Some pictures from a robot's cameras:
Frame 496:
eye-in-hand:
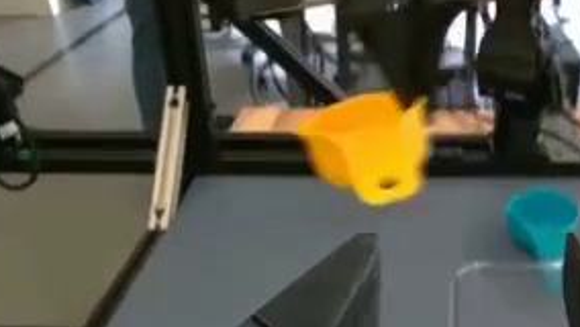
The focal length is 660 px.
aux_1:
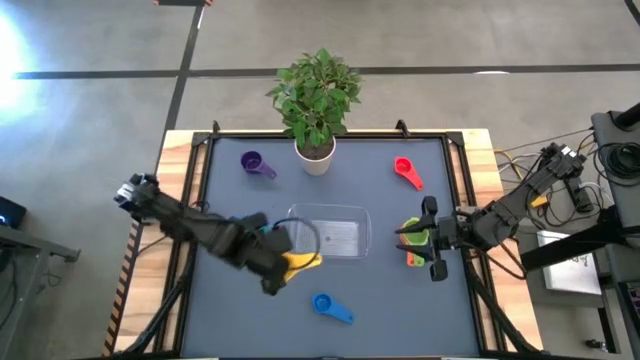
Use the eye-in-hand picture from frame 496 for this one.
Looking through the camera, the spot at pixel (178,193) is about 0.771 m away.
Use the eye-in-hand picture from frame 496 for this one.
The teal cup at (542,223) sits 0.619 m from the camera.
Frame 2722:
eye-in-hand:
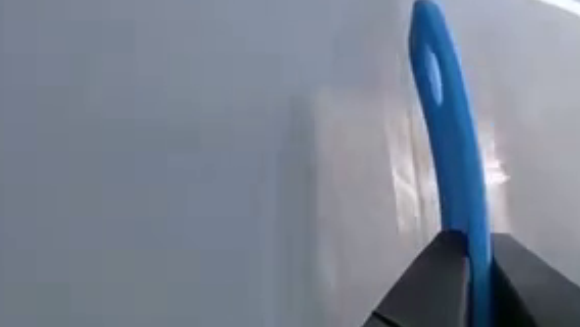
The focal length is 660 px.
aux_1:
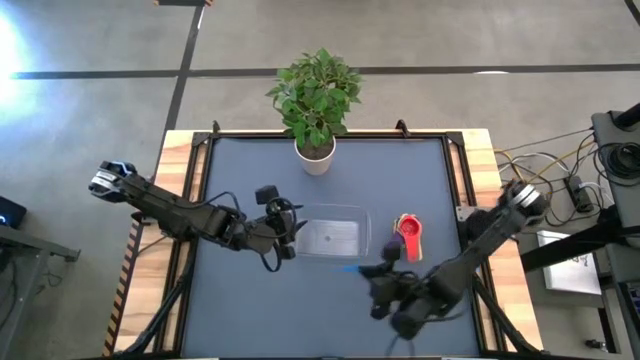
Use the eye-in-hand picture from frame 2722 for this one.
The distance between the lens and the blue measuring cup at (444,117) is 0.103 m.
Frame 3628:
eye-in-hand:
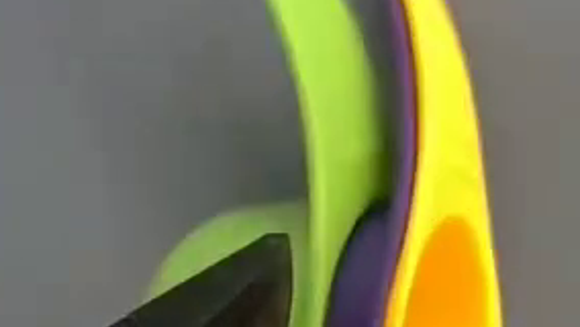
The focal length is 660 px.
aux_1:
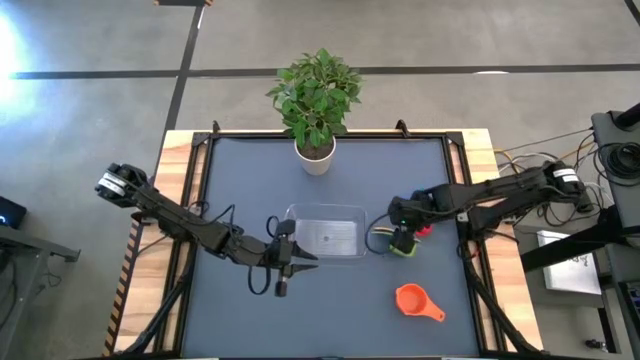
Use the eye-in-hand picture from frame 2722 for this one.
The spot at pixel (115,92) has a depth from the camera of 0.323 m.
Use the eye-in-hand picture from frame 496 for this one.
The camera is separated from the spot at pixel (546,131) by 0.724 m.
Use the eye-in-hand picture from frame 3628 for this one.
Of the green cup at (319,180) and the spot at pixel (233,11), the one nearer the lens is the green cup at (319,180).
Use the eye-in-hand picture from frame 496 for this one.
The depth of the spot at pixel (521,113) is 0.705 m.
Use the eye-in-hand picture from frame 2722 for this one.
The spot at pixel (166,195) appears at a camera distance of 0.306 m.
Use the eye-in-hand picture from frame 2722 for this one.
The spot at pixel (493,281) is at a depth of 0.089 m.
